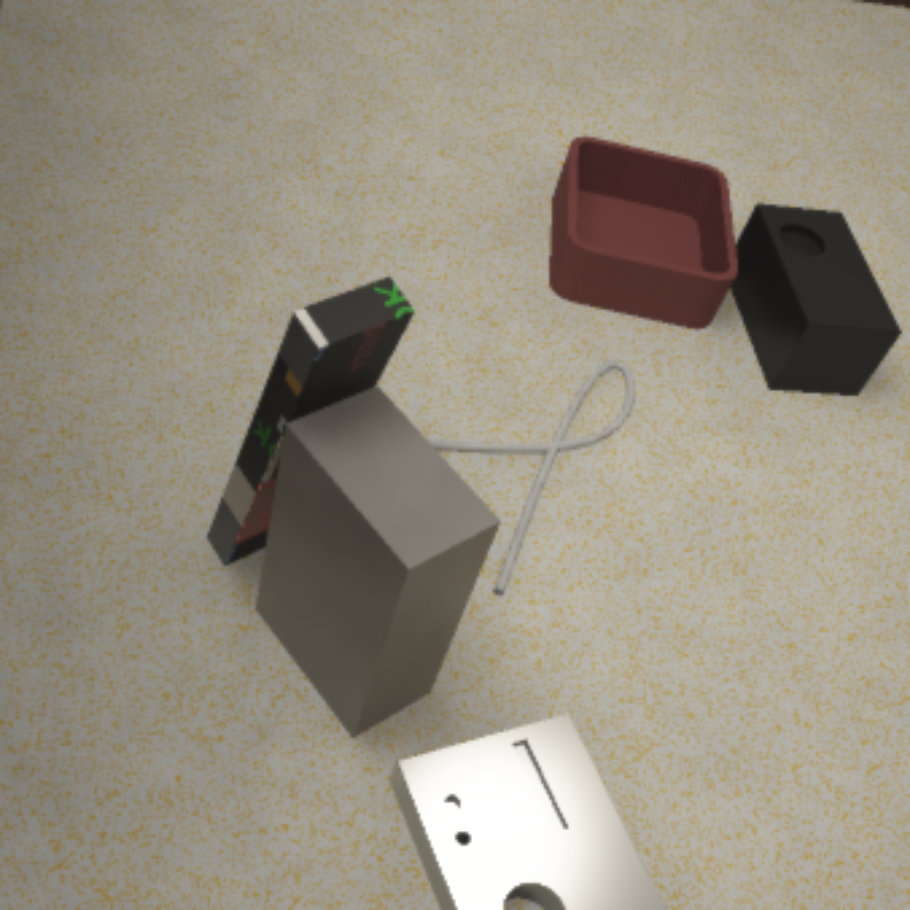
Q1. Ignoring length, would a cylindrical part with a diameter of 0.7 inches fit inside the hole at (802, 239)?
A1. Yes.

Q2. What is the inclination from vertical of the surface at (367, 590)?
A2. 0°.

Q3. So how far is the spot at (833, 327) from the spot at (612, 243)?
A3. 6.5 inches.

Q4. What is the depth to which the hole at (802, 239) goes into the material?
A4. 0.2 inches.

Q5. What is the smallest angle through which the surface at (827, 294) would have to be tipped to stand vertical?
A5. 90°.

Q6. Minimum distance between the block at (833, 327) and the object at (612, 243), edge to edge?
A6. 0.4 inches.

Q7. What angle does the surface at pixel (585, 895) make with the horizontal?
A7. 0°.

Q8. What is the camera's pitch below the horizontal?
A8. 47°.

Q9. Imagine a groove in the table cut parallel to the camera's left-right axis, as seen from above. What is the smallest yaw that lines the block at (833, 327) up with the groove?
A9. 83°.

